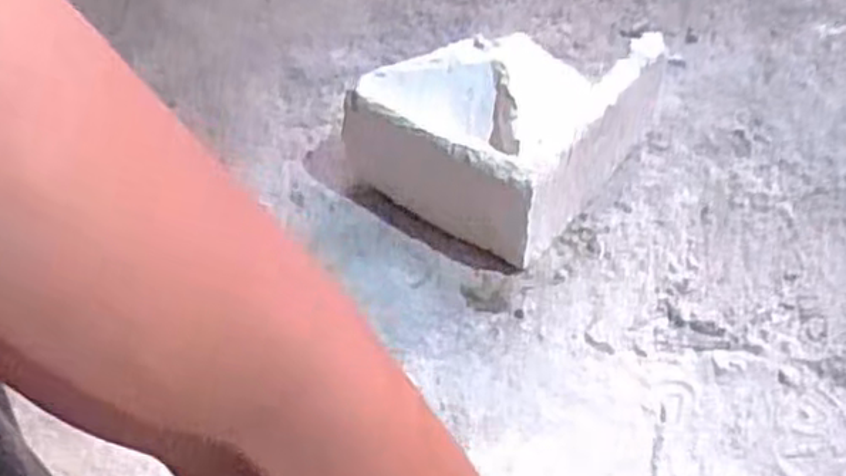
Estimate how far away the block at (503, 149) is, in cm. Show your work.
Edge pixels: (342, 125), (649, 125)
Real size ~ 25.2 cm
Size in pixels = 649 - 342 = 307 px
Focal length ~ 880 px
Distance = focal length * real size / size in pixels = 880 * 25.2 / 307 = 72.2 cm
